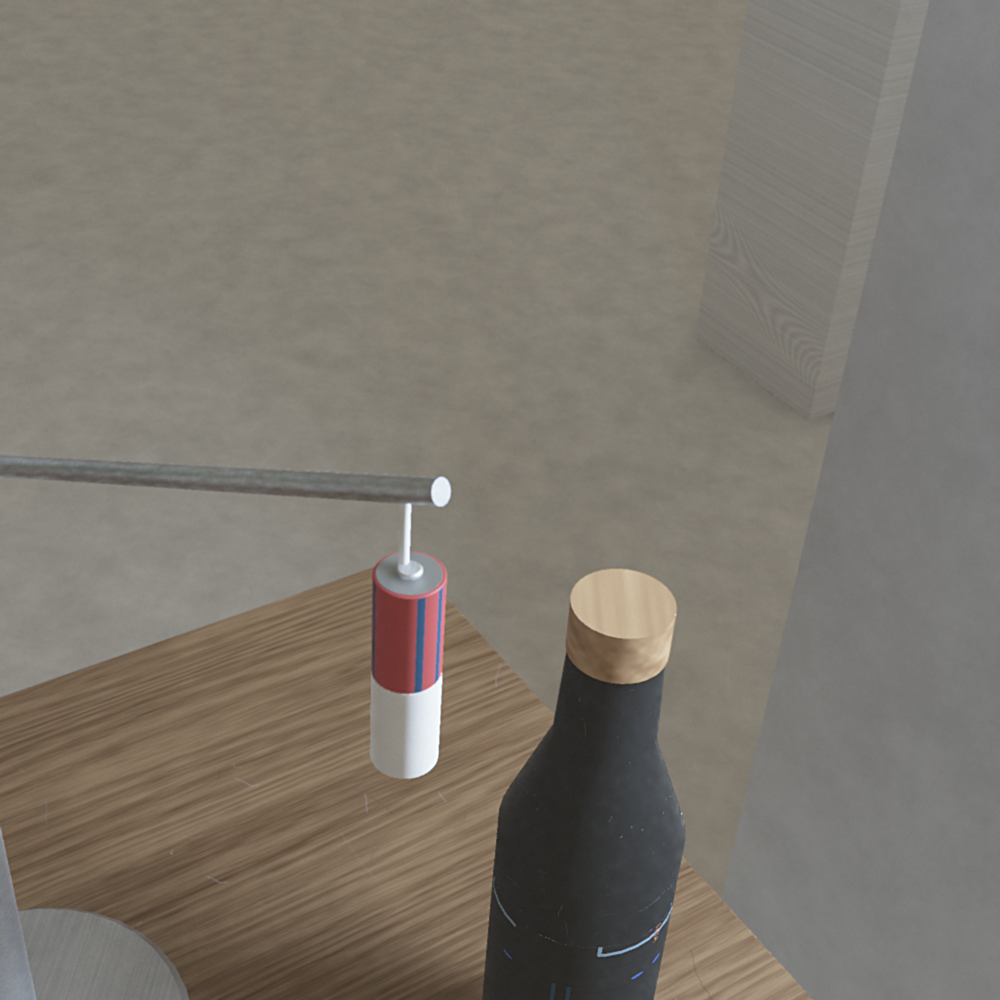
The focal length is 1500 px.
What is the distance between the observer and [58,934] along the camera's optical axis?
579 mm

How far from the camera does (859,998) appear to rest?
3.719 ft

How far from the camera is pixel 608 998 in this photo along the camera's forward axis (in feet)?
1.593

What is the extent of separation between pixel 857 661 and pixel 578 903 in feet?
1.990

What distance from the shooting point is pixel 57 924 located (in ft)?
1.912

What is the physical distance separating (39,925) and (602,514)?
172.5 centimetres

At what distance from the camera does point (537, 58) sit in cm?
377.8

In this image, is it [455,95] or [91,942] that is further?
[455,95]

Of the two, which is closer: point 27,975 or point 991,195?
point 27,975

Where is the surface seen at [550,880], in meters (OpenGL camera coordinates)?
(0.015, -0.116, -0.455)

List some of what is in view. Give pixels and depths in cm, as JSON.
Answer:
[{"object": "bottle", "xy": [592, 814], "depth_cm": 44.6}]

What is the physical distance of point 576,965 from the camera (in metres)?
0.473

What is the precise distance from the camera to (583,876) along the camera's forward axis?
0.452 metres

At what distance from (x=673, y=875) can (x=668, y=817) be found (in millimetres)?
22

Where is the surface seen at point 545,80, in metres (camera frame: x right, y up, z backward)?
(0.111, 1.024, -3.662)

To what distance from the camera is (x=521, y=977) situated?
1.602 ft

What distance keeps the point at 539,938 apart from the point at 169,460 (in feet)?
6.313

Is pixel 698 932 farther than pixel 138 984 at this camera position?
Yes
